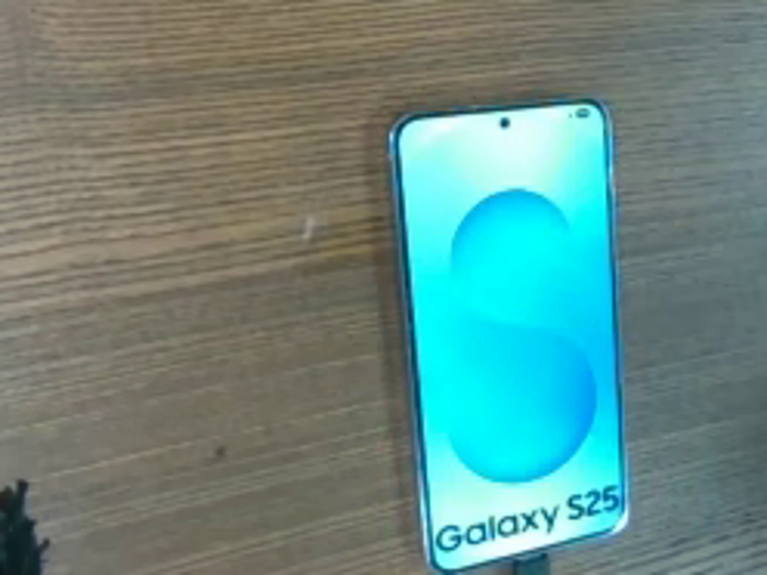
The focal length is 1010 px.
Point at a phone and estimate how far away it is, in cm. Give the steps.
Location: (502, 168)
Opposite edges: (498, 111), (534, 551)
Size in the image = √((534 − 498)² + (551 − 111)²) = 441 px
Real size ≈ 14.3 cm
Depth = focal length × real size / size in the image = 1010 × 14.3 / 441 = 32.8 cm
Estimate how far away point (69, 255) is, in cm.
26.8
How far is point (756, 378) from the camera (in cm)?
36.2
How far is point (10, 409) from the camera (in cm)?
26.7
